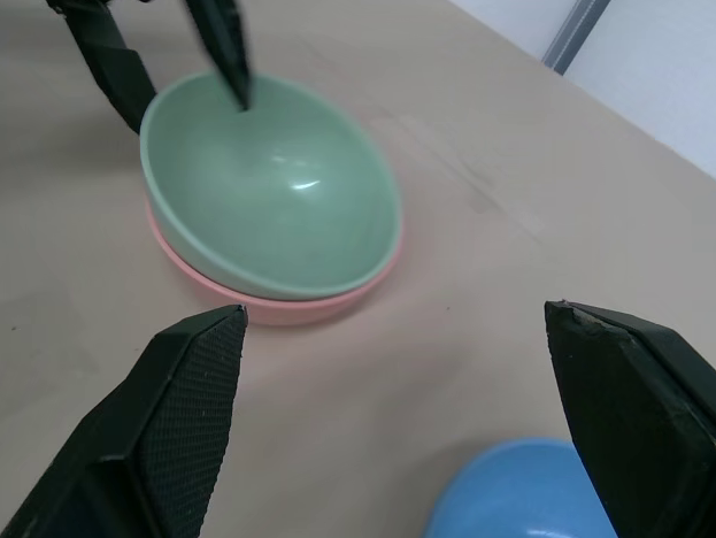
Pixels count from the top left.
- What's the camera depth reading for the spot at x=55, y=316 (mm)?
- About 223 millimetres.
- How far does the spot at x=595, y=430 lie from the point of view of this shot (mm)?
- About 78 millimetres.
- Compute the depth of the spot at x=405, y=331 in camera coordinates. Give it in mm.
- About 276 millimetres.
- Can you tell how far the spot at x=280, y=253 is from the camera (mm)?
- About 261 millimetres.
- Between the spot at x=280, y=253 and the spot at x=405, y=331, how far is it (mm)?
- About 88 millimetres.
- Tell me the distance from the viewpoint to the spot at x=701, y=501. Give it in mm.
- About 58 millimetres.
- Is the gap between the camera and the spot at x=412, y=351 smaller than 400 millimetres? True or false?
- True.
- From where this photo was taken, how far away is the spot at x=454, y=220 (mm)?
- About 365 millimetres.
